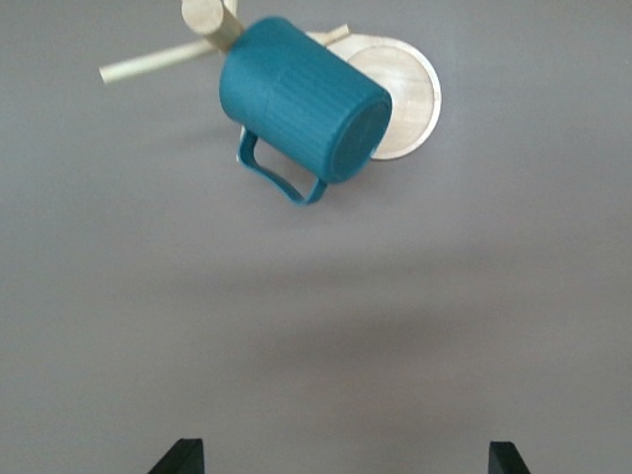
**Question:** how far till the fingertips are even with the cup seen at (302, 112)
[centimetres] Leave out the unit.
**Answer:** 15.7

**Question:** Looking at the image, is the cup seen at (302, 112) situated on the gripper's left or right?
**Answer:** left

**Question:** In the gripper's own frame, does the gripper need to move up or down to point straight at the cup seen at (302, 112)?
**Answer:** up

